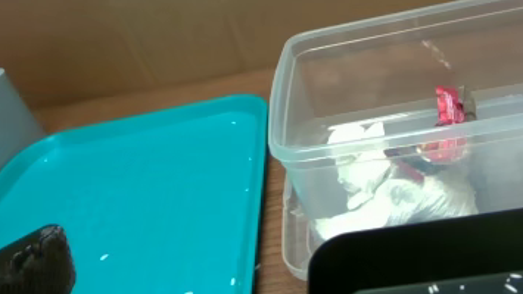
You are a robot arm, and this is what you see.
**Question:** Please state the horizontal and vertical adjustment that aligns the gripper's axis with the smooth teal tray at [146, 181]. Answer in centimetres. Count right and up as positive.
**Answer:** [-14.9, -21.3]

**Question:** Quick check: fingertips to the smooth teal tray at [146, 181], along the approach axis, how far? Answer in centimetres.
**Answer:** 30.7

